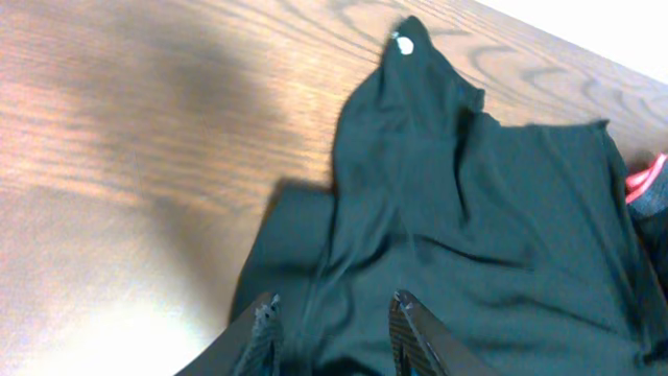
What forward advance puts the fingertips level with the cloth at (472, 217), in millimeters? 277 mm
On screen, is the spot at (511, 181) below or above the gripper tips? above
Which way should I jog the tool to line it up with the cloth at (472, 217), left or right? right
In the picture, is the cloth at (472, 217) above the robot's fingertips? yes
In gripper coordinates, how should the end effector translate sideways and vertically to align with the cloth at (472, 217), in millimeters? right by 162 mm / down by 137 mm
